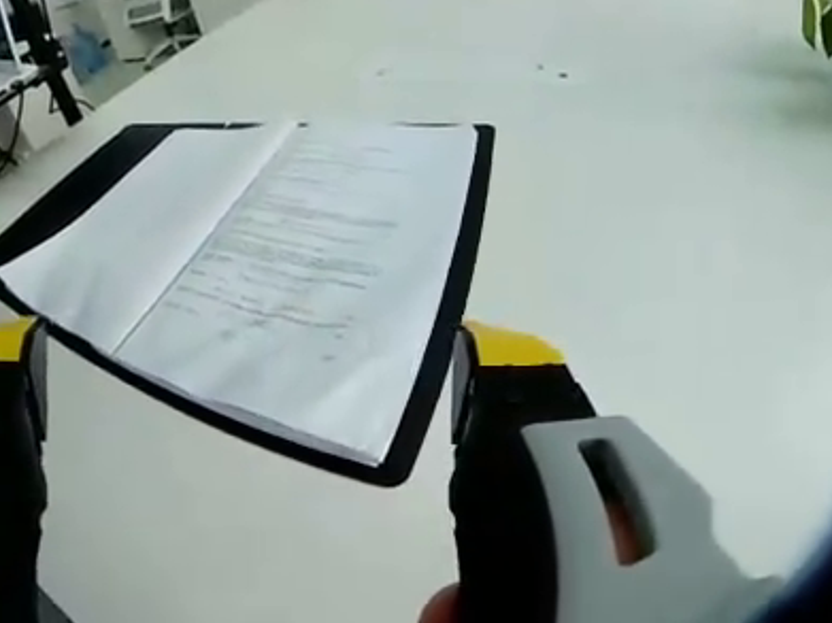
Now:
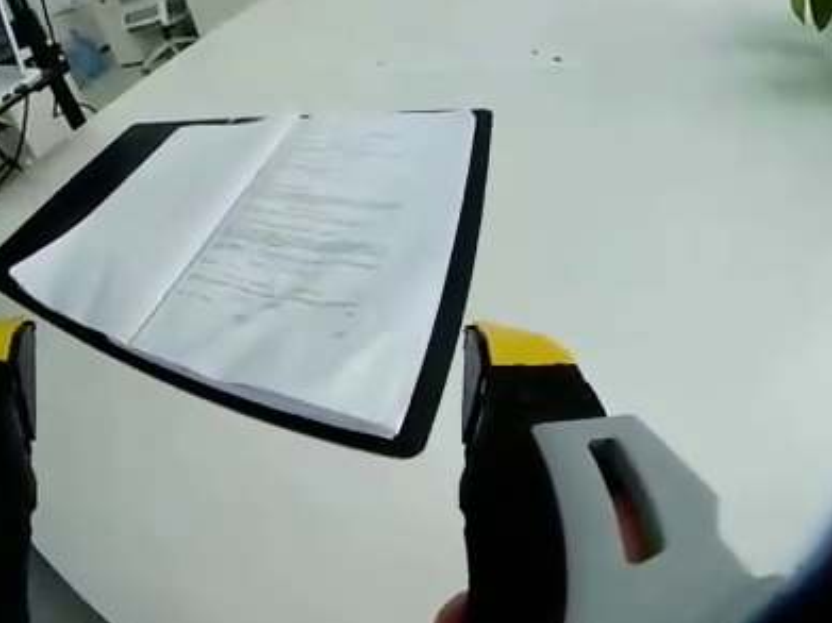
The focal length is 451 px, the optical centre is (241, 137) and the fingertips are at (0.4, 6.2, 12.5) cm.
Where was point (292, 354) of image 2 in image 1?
[279, 375]
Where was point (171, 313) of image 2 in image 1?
[157, 325]
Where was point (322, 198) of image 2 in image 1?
[316, 212]
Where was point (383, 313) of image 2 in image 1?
[374, 336]
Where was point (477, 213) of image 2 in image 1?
[476, 231]
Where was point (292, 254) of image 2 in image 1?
[283, 269]
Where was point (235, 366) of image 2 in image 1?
[220, 384]
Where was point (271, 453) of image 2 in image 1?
[257, 476]
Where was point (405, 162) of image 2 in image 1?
[402, 178]
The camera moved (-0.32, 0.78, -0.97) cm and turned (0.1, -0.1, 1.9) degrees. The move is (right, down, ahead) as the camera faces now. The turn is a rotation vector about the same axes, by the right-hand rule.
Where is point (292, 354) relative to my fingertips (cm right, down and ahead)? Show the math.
In image 1: (279, 375)
Lens distortion: too large to triangulate
Estimated depth ≈ 23.2 cm
Right of the camera ≈ 2.9 cm
Down from the camera ≈ 12.2 cm
Offset = (right, down, depth) − fingertips = (2.9, 12.2, 23.2) − (0.4, 6.2, 12.5) = (2.5, 6.0, 10.7) cm
Between the fingers? no
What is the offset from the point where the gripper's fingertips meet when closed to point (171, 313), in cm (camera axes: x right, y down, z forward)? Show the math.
In image 1: (157, 325)
Lens distortion: too large to triangulate
Estimated depth ≈ 29.3 cm
Right of the camera ≈ -4.8 cm
Down from the camera ≈ 12.2 cm
Offset = (right, down, depth) − fingertips = (-4.8, 12.2, 29.3) − (0.4, 6.2, 12.5) = (-5.2, 6.0, 16.8) cm
Between the fingers? no
